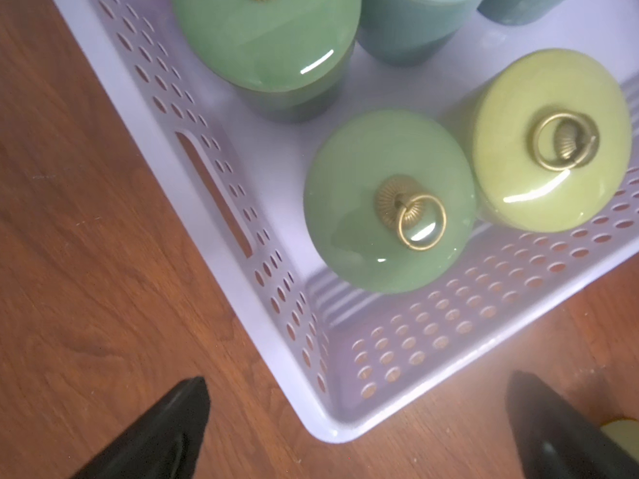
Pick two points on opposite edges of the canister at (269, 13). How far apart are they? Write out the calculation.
True size ≈ 7.7 cm
Edges: (174, 13), (359, 13)
Apparent size = 359 - 174 = 185 px
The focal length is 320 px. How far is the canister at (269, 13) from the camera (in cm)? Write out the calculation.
Depth = focal length · true size / apparent size = 320 · 7.7 / 185 = 13.3 cm
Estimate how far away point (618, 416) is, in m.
0.26
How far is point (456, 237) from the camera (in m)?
0.15
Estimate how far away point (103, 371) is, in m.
0.22
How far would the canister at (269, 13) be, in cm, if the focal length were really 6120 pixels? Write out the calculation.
Depth = focal length · true size / apparent size = 6120 · 7.7 / 185 = 254.7 cm
